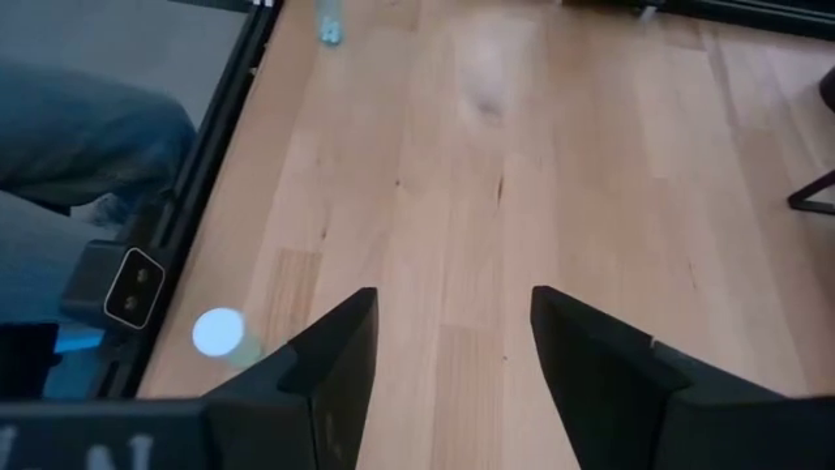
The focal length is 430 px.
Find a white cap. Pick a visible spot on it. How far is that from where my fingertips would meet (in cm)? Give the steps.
Where the fingertips would meet: at (458, 304), depth ~ 10.9 cm
White cap: at (218, 333), depth ~ 23.3 cm
Ahead = object depth - fingertip depth = 23.3 - 10.9 = 12.4 cm
Right of the fingertips ~ -12.1 cm
Down from the fingertips ~ 3.8 cm
Total distance = sqrt(ahead**2 + right**2 + down**2) = sqrt(12.4**2 + (-12.1)**2 + 3.8**2) = 17.7 cm
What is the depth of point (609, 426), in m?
0.071
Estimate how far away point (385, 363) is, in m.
0.295
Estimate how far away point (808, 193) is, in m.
0.378
